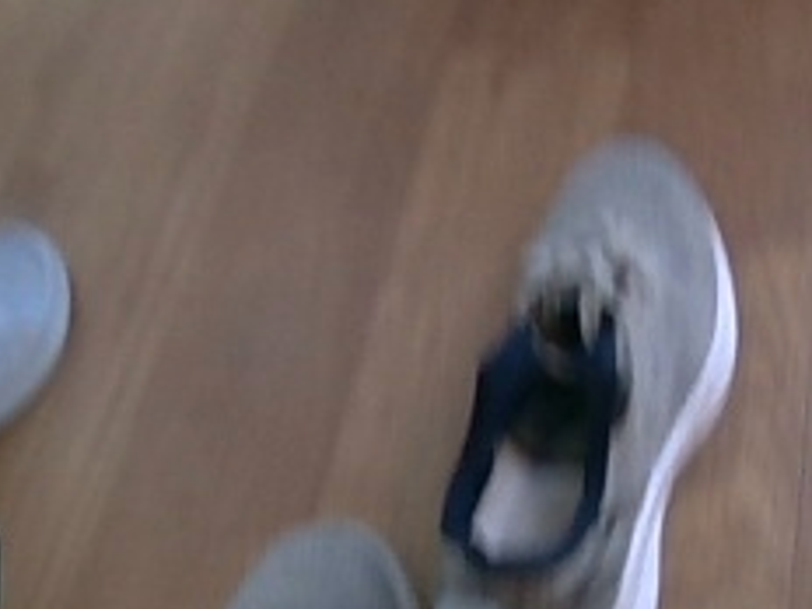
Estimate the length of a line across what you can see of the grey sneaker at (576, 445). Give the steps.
Real size ≈ 8.4 cm
Opposite edges: (474, 414), (675, 475)
Size in pixels = sqrt((675 - 474)^2 + (475 - 414)^2) = 210 px
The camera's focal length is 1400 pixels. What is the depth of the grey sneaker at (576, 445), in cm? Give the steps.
Depth = focal length * real size / size in pixels = 1400 * 8.4 / 210 = 56.0 cm
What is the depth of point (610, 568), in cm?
51.4
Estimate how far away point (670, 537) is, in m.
0.571
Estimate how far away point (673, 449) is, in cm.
56.4
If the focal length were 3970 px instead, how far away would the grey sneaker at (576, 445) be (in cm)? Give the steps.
Depth = focal length * real size / size in pixels = 3970 * 8.4 / 210 = 158.8 cm
